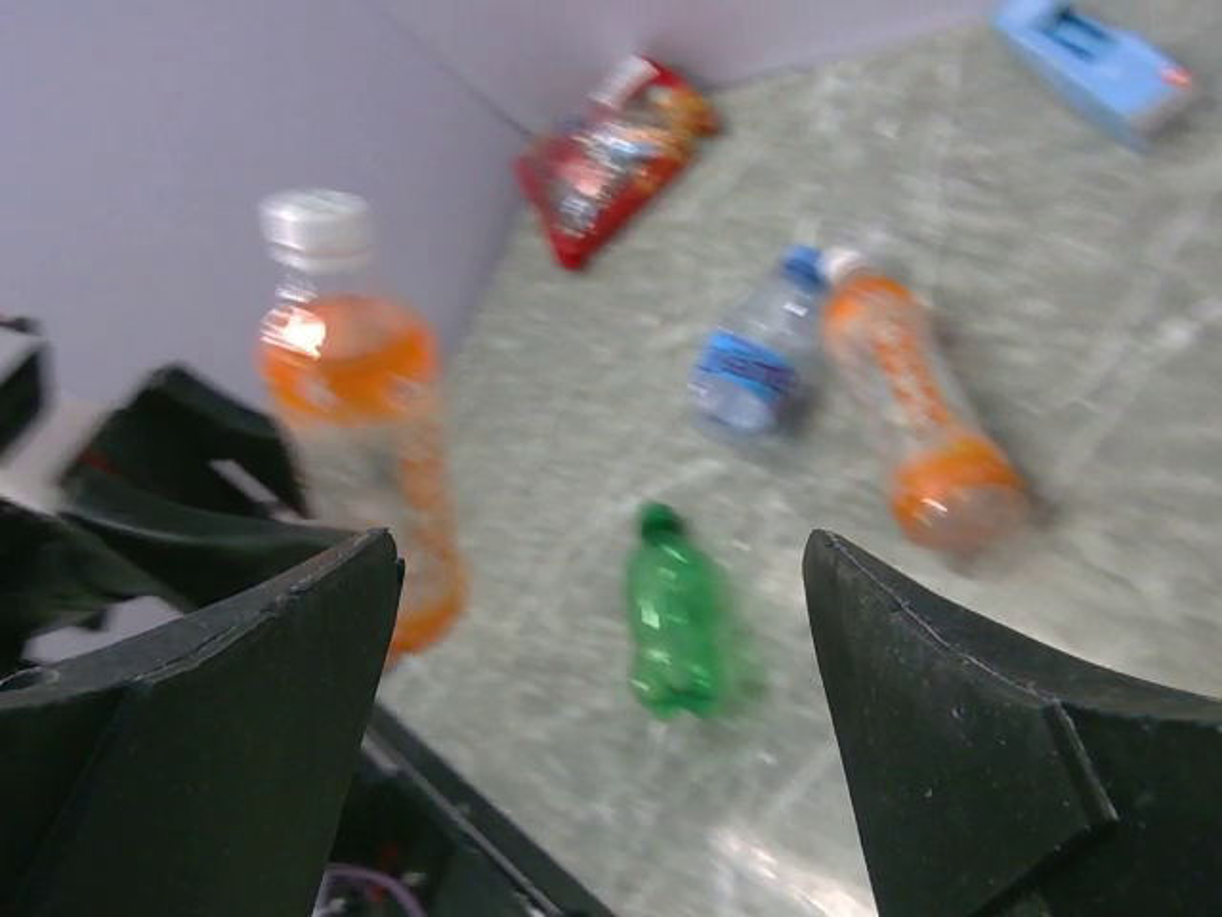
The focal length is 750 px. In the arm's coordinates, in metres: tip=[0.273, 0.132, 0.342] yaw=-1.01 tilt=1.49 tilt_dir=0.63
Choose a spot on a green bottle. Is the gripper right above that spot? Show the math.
Green bottle: pixel (676, 591)
Spot straight below the gripper: (1073, 784)
Error right in the picture ~ -0.193 m
Error up in the picture ~ 0.136 m
Picture right, in the arm's axes = (cos(yaw), sin(yaw)) = (cos(-1.01), sin(-1.01)) = (0.532, -0.847)
Picture up, in the arm's axes = (-sin(yaw), cos(yaw)) = (0.847, 0.532)
Move = error right * picture right + error up * picture up = -0.193 * (0.532, -0.847) + 0.136 * (0.847, 0.532) = (0.013, 0.236) m
New position = tip + move = (0.273, 0.132) + (0.013, 0.236) = (0.286, 0.368) m
Distance to move = sqrt(0.013**2 + 0.236**2) = 0.236 m
Lined up (within 0.02 m)? 0.236 >= 0.02, so no
